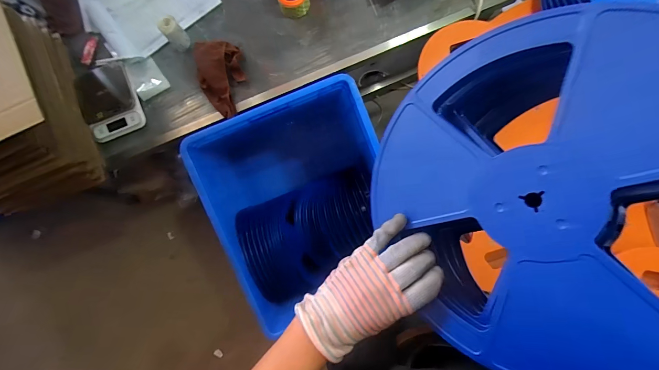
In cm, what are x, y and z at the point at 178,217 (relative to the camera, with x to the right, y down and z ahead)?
(-61.3, 13.3, 123.0)

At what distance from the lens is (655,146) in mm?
223

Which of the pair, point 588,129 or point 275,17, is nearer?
point 588,129

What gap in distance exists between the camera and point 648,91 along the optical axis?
227 mm

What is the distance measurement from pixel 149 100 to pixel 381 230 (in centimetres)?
80.6

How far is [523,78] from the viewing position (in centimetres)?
34.5

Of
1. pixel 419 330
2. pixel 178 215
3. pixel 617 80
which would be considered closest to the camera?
pixel 617 80

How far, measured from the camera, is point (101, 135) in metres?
0.791

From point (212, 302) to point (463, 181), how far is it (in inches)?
48.20

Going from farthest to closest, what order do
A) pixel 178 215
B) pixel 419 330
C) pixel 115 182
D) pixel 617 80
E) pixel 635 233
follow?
pixel 178 215
pixel 115 182
pixel 635 233
pixel 419 330
pixel 617 80

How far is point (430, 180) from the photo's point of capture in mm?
328

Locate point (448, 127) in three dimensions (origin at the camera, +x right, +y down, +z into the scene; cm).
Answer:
(12.4, -6.0, 31.6)

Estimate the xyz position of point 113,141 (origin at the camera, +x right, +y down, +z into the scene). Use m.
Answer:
(-0.603, -0.122, 0.844)

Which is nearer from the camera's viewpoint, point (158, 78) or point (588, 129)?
point (588, 129)

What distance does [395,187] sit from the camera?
13.84 inches

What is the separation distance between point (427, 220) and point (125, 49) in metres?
0.923

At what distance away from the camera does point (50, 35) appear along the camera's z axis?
2.626ft

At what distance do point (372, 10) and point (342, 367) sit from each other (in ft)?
2.923

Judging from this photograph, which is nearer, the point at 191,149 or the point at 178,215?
the point at 191,149

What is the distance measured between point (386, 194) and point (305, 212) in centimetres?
62.7

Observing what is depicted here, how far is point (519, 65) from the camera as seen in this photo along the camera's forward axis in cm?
33.3

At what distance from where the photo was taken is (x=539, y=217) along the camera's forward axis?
265mm

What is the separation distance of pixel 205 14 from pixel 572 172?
3.156 ft
